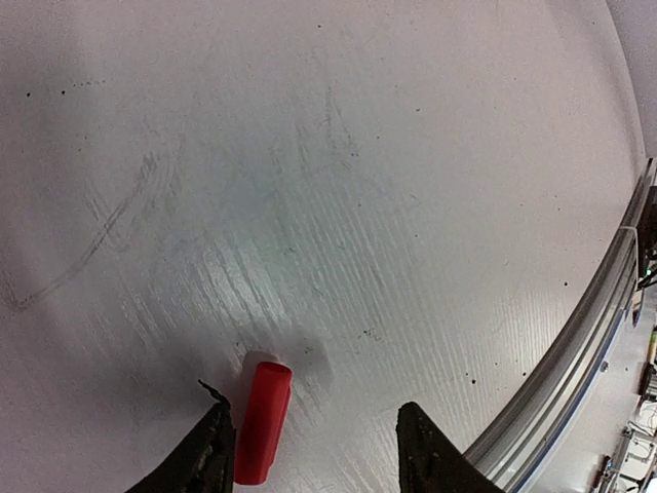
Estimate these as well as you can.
Query: what correction lines the end effector up with the red cap at 262,421? horizontal and vertical
(Unit: inches)
Result: 0.7 to the left and 0.3 down
Query: Quick sanity check: is the metal rail at 554,371 closer than 3 in to the end effector tips? Return a boolean.
Result: False
Query: Depth reading at the red cap at 262,421 in inches? Digits only.
Result: 3.9
